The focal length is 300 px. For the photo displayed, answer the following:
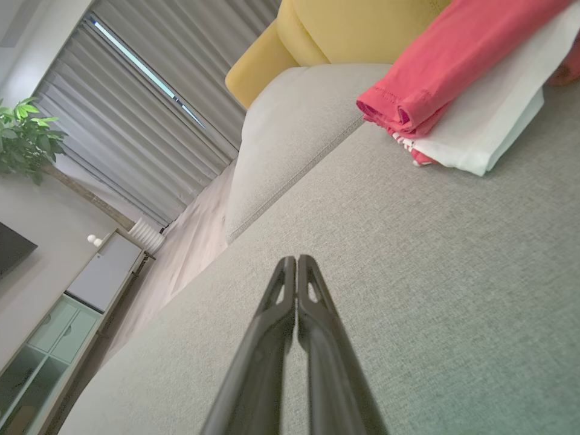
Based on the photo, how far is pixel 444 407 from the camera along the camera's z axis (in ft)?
0.416

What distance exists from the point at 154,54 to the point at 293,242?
12.128ft

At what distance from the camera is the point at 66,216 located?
298.9 centimetres

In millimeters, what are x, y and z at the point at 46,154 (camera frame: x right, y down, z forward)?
(-2346, -603, 2879)

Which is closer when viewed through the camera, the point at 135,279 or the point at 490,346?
the point at 490,346

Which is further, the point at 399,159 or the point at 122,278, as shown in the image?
the point at 122,278

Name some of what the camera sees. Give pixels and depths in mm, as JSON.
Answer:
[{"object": "garment", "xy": [450, 66], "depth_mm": 198}, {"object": "potted plant", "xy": [21, 139], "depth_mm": 2649}]

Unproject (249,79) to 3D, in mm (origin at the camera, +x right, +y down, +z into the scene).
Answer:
(-343, -1159, 2601)

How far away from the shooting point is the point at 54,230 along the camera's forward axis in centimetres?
277.3

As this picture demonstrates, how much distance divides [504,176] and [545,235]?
2.05 inches

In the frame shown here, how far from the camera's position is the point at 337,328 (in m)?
0.071

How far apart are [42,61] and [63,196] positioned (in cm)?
139.7

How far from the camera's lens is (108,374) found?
18.94 inches

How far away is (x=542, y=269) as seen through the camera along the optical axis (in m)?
0.136

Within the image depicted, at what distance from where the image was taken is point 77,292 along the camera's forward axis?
217.2 centimetres

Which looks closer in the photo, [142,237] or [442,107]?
[442,107]

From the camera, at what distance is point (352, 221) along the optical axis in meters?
0.259

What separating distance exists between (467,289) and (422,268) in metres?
0.030
